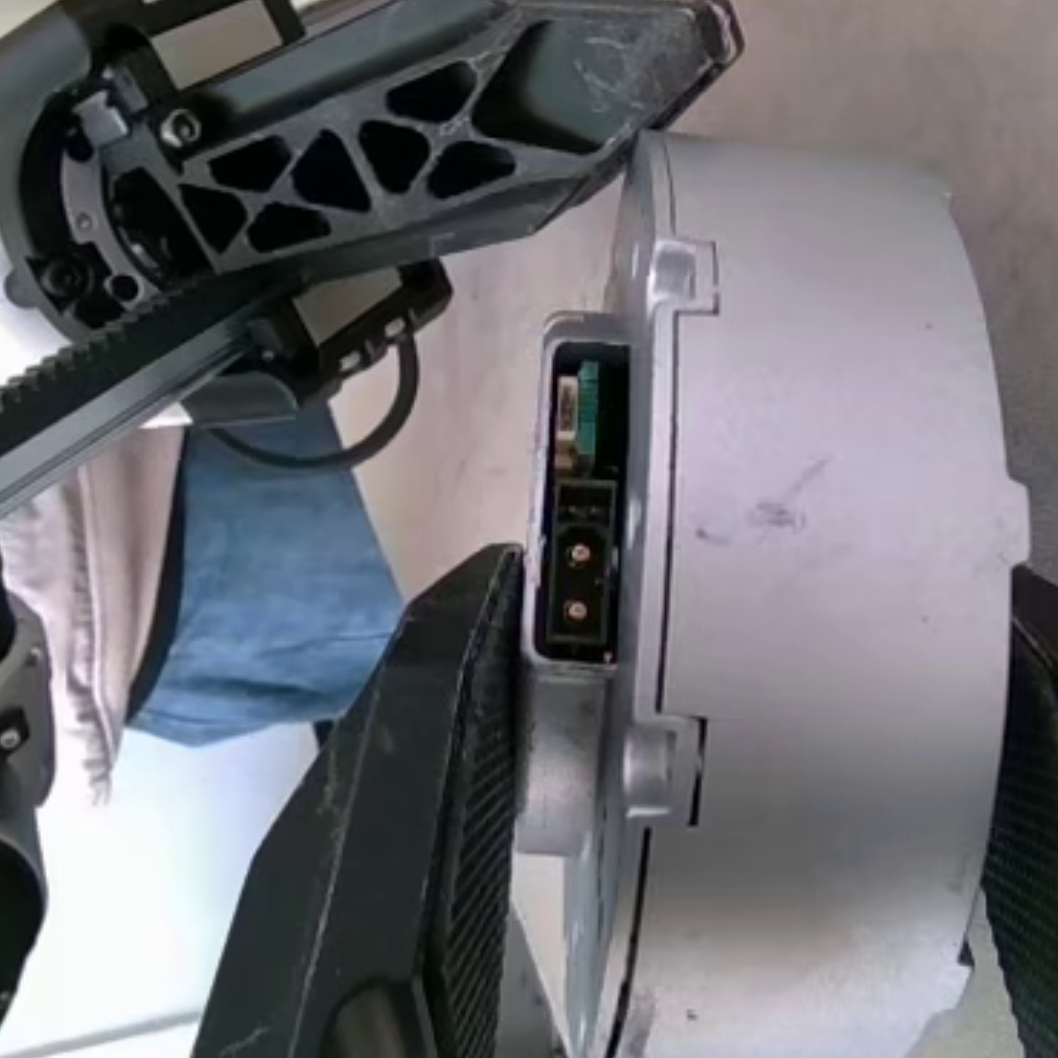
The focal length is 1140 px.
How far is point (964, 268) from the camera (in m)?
0.085
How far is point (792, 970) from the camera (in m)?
0.077
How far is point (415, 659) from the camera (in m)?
0.080
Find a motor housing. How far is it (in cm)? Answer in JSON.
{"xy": [806, 616], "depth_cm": 7.4}
